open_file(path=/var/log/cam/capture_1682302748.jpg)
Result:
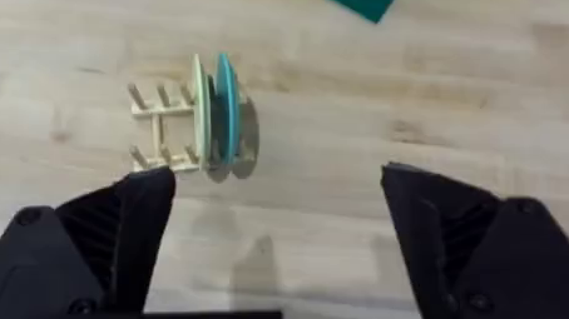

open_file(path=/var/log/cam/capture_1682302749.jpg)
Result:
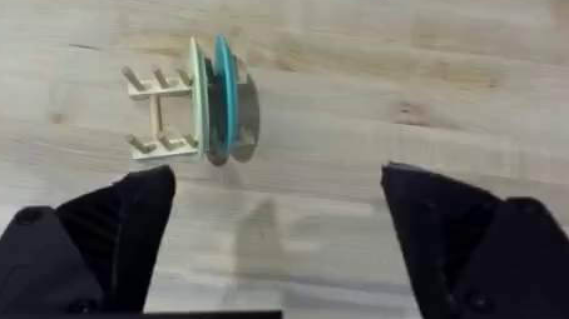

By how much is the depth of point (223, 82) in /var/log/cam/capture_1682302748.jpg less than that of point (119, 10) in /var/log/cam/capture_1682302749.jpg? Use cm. 8.9 centimetres.
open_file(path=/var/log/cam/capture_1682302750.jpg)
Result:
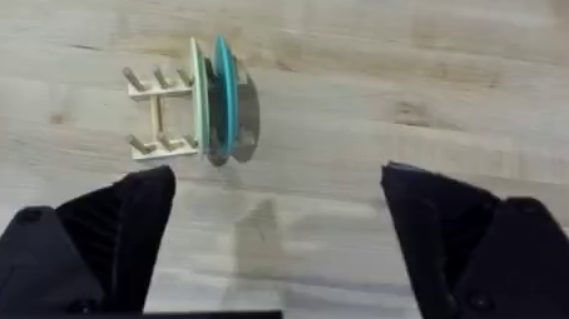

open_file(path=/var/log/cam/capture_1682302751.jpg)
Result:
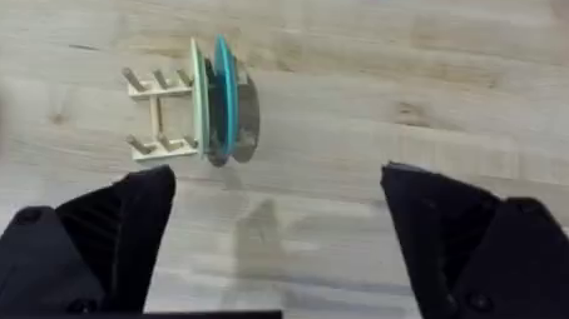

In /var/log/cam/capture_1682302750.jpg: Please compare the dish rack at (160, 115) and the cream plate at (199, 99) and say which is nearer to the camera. The cream plate.
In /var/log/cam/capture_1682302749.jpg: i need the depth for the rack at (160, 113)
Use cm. 48.7 centimetres.
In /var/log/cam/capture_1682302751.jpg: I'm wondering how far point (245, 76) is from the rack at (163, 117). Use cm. 9.9 centimetres.
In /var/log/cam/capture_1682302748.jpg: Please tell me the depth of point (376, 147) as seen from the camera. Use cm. 51.5 centimetres.
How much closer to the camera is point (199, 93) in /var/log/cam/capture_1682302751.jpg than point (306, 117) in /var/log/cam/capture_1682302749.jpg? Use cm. 12.0 centimetres.
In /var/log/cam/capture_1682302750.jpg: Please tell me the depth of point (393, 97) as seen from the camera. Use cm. 51.0 centimetres.
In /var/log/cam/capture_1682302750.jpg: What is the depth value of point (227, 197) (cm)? 48.2 centimetres.
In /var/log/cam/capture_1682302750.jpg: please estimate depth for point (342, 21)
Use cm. 52.2 centimetres.
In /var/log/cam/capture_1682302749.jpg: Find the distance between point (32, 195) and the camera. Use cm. 47.2 centimetres.
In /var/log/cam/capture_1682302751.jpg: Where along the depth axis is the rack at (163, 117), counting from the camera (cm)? 49.0 centimetres.
